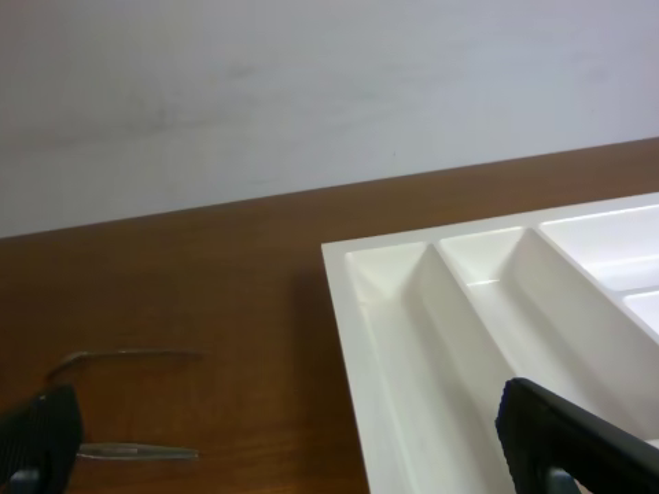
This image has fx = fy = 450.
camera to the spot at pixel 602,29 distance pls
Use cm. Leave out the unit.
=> 57.2
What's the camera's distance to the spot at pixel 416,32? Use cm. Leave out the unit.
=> 54.7
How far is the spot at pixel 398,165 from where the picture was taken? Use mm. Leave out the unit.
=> 625
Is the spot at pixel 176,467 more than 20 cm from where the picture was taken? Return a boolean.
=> True
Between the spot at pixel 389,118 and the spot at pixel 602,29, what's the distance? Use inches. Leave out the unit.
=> 10.8
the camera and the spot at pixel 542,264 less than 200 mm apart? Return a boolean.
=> False
